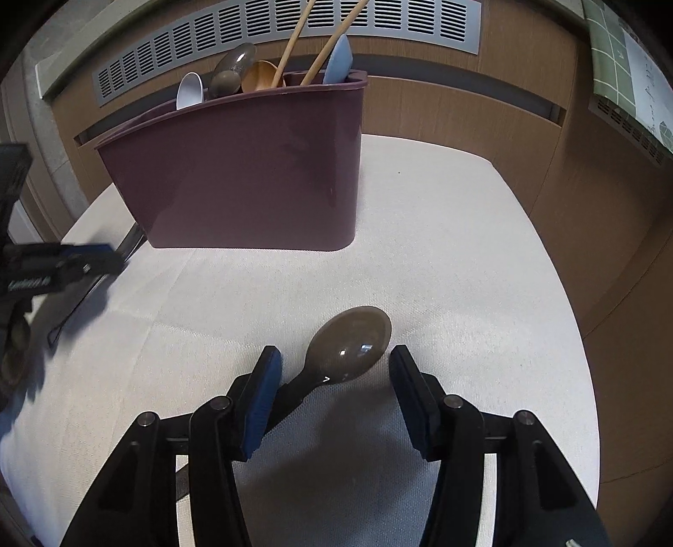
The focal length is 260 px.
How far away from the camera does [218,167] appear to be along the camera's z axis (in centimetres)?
12.6

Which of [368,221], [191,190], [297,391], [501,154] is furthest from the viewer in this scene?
[501,154]

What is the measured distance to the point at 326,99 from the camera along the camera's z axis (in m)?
0.096

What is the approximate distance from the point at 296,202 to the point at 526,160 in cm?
34.4

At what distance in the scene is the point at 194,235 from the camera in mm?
168

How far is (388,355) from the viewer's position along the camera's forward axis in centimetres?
12.2

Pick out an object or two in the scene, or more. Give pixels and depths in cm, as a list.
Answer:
- brown spoon (350,344): 11.6 cm

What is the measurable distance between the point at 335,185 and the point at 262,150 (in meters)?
0.042

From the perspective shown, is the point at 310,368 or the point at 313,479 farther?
the point at 310,368

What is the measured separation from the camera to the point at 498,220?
19.6cm

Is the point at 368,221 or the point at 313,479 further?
the point at 368,221

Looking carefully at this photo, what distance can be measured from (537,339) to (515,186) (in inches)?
11.50

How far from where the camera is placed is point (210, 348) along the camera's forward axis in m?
0.126

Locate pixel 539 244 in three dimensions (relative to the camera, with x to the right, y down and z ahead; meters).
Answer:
(0.179, -0.028, 0.178)

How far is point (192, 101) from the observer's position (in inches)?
5.35

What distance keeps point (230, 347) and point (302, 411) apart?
0.171 ft

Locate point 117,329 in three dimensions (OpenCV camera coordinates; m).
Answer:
(-0.153, 0.037, 0.132)

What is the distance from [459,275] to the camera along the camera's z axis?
0.511 ft
